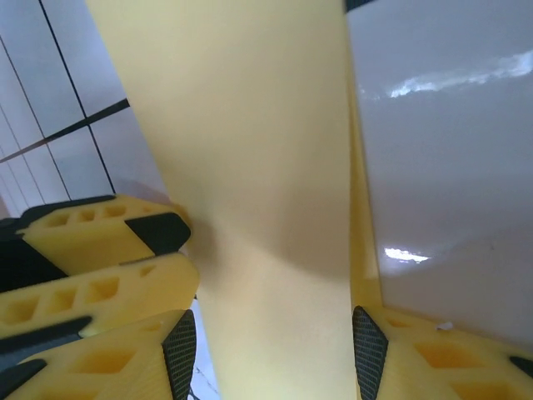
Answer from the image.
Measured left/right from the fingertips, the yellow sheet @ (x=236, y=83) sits 0.011 meters to the left.
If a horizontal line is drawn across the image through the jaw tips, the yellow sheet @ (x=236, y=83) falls above it.
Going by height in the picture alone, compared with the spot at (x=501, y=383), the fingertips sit higher.
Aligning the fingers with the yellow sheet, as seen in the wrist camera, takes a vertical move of 0.061 meters up.
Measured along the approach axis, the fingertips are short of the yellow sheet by 0.035 meters.
